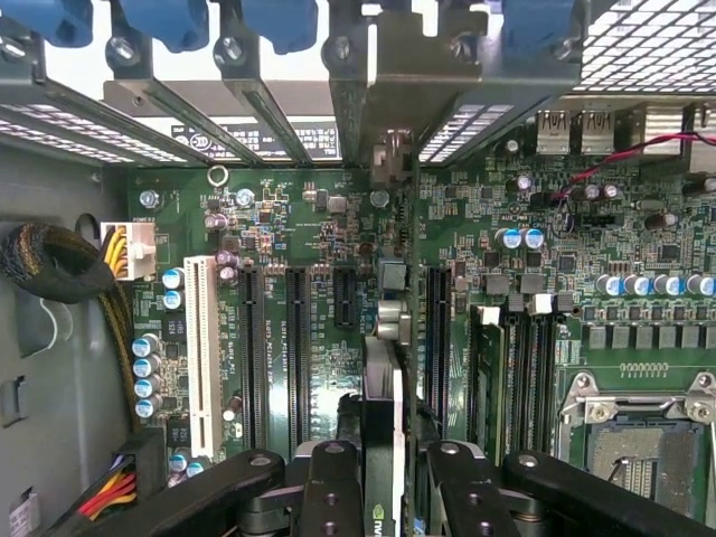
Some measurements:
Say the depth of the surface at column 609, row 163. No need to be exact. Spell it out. Seven inches.
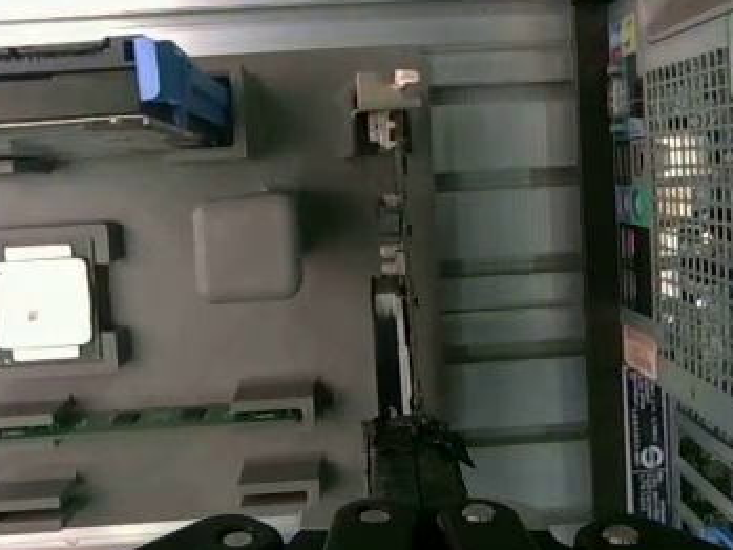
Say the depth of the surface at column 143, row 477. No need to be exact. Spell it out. Fifteen inches.
